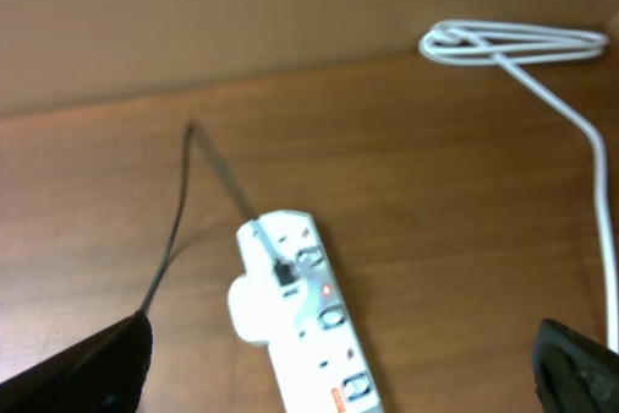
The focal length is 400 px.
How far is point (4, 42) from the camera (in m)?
0.38
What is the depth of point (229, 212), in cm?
38.6
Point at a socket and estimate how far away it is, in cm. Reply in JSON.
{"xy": [303, 327], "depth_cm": 30.9}
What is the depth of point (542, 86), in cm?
44.6
